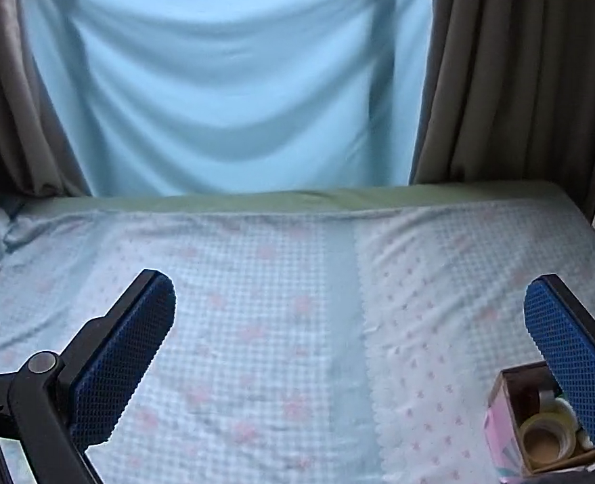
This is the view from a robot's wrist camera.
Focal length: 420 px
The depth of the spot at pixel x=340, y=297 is 801 millimetres.
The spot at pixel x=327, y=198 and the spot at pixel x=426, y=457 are 657 millimetres apart.
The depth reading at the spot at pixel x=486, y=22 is 761 millimetres.
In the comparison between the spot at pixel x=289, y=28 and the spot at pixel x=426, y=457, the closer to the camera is the spot at pixel x=426, y=457.
